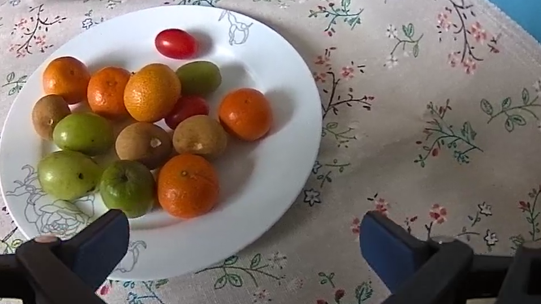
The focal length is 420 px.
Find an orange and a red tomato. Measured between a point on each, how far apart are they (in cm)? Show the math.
Orange: at (188, 180), depth ≈ 20.3 cm
Red tomato: at (175, 44), depth ≈ 28.0 cm
Gap across the image ≈ 8.2 cm
Depth gap = 28.0 − 20.3 = 7.7 cm
Total distance = √(gap across the image² + depth gap²) = √(8.2² + 7.7²) = 11.2 cm
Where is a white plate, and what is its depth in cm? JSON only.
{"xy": [263, 177], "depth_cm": 22.4}
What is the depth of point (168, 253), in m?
0.20
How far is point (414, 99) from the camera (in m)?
0.26
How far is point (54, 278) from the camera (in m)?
0.07
